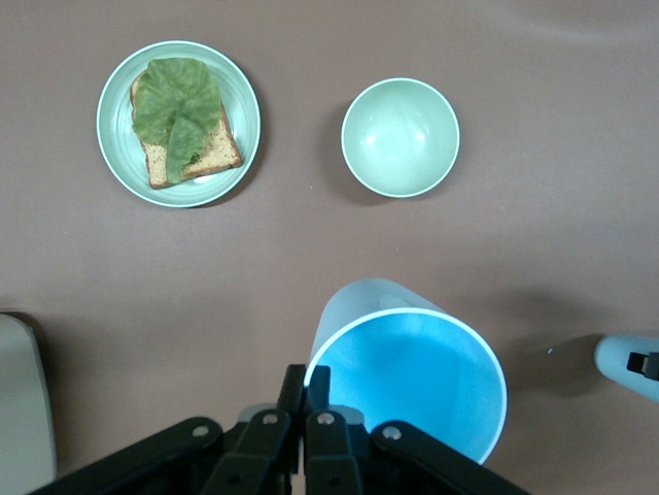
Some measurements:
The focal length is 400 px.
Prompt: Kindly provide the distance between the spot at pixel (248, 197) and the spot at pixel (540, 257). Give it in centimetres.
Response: 38.5cm

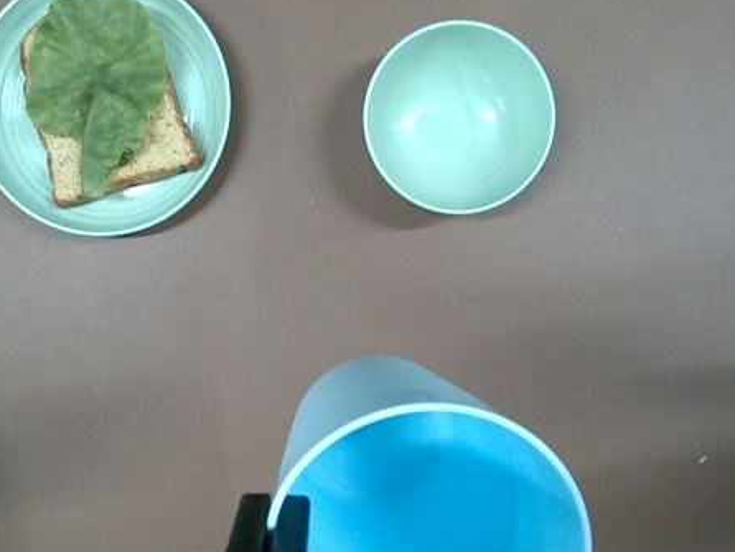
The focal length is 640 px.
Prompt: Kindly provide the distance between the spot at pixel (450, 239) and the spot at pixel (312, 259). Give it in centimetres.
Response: 11.1cm

